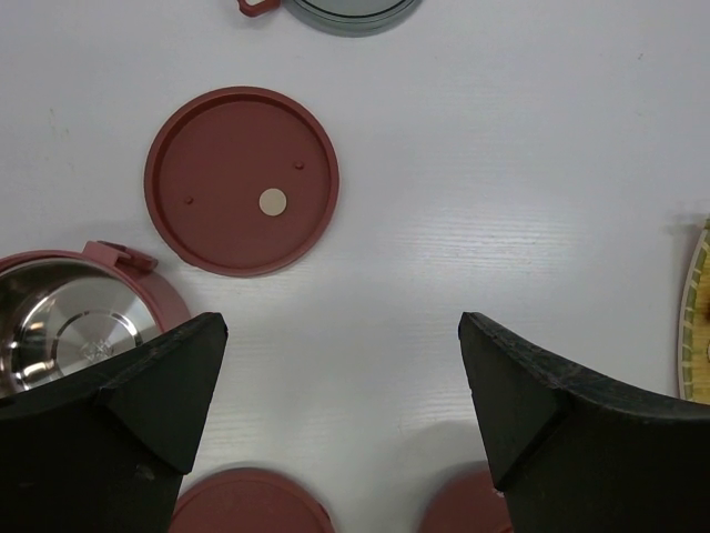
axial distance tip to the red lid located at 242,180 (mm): 183
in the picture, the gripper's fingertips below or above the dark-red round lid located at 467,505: above
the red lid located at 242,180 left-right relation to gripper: left
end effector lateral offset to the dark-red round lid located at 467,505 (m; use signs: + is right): 0.08
